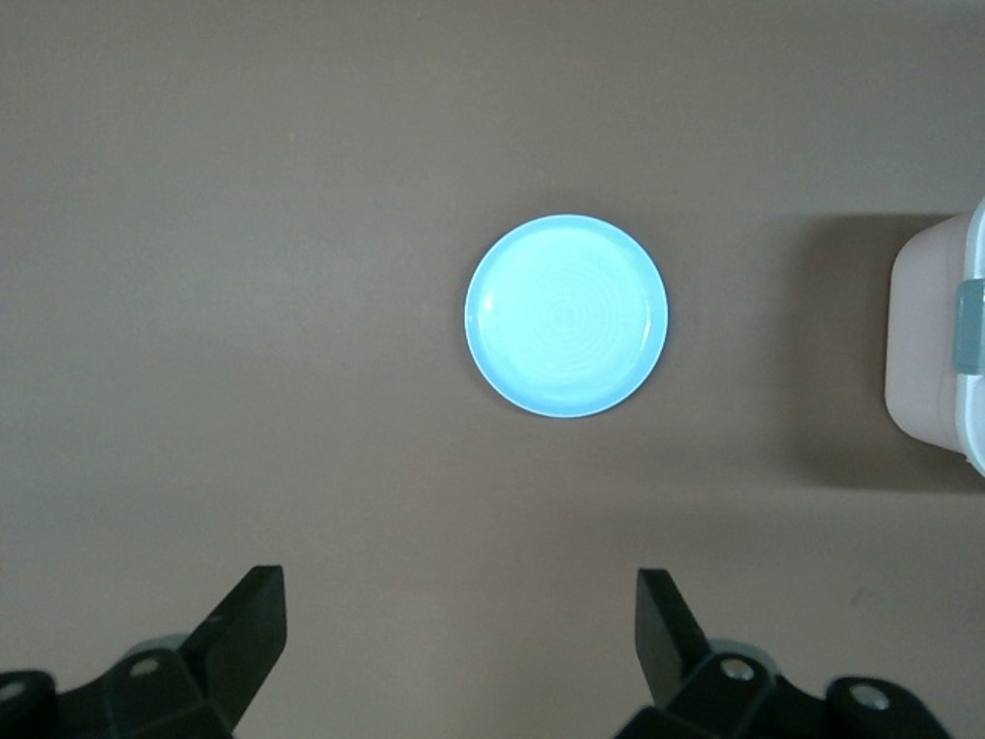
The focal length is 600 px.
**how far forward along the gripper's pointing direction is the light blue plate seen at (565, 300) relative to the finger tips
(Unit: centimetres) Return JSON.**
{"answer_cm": 40.6}

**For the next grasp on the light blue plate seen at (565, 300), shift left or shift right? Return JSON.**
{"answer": "right"}

